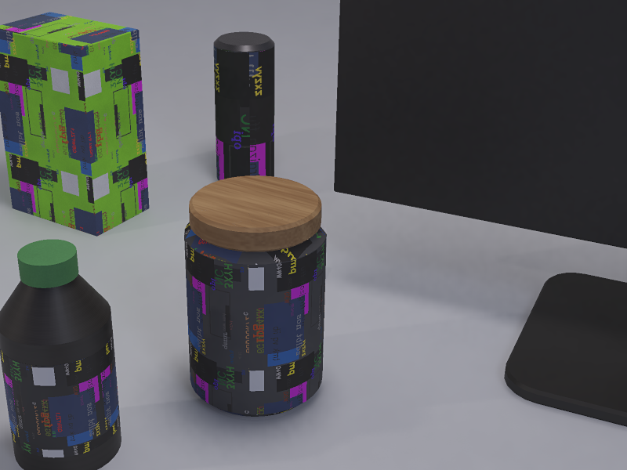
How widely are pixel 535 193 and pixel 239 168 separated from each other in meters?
0.321

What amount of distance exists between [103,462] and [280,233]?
16.2cm

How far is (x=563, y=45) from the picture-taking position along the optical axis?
599mm

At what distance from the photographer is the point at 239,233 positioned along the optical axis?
1.772 ft

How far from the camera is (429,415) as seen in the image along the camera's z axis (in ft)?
1.975

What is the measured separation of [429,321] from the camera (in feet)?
2.297

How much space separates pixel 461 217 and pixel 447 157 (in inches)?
8.05

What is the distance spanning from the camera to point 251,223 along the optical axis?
0.545 m

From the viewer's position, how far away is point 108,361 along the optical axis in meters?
0.535

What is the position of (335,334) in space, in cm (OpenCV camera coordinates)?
(1.5, 6.9, 68.2)

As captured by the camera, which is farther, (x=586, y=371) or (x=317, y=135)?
(x=317, y=135)

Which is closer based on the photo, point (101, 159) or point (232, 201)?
point (232, 201)

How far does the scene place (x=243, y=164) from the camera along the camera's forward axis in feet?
2.897

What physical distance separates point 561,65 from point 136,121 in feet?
1.194

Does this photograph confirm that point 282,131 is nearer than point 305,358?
No

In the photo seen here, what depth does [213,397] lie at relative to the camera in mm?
593

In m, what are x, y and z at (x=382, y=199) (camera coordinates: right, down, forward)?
(0.048, -0.025, 0.692)
